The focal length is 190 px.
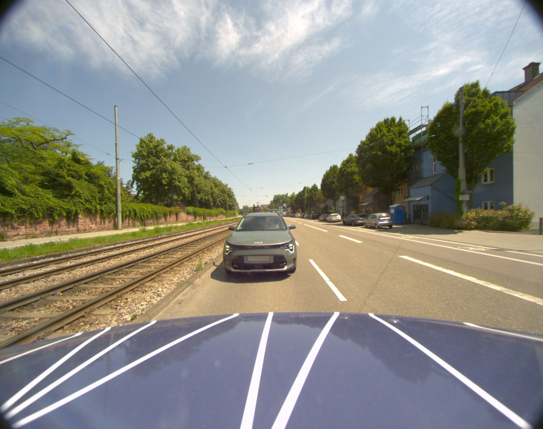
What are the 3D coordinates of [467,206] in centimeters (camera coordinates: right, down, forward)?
(1813, -77, 1799)

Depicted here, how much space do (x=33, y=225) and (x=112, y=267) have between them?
34.5 ft

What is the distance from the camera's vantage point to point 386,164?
901 inches

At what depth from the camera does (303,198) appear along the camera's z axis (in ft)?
248

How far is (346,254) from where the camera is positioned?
24.5 feet

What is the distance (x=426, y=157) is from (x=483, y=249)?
16662 millimetres

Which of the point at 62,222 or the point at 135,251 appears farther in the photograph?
the point at 62,222

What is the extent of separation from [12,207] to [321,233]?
18.7 metres

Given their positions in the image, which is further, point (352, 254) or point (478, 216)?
point (478, 216)

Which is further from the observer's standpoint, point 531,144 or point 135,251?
point 531,144

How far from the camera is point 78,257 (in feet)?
27.0

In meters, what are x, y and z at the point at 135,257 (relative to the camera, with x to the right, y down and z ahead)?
(-5.69, 1.82, 8.18)

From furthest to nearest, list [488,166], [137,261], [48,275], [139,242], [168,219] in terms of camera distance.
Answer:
[168,219], [488,166], [139,242], [137,261], [48,275]

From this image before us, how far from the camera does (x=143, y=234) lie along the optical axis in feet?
47.8

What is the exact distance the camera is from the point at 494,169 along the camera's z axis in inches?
620

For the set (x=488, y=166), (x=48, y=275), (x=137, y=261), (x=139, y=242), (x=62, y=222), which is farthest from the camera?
(x=488, y=166)

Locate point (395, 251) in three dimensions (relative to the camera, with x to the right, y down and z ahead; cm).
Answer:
(500, 150, 787)

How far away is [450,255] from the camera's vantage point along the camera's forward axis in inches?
280

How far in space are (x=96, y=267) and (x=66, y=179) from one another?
39.6 feet

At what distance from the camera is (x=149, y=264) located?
6.97 m

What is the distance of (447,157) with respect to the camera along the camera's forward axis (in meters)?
17.4

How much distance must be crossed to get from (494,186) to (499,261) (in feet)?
48.0

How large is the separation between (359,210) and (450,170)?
1805cm
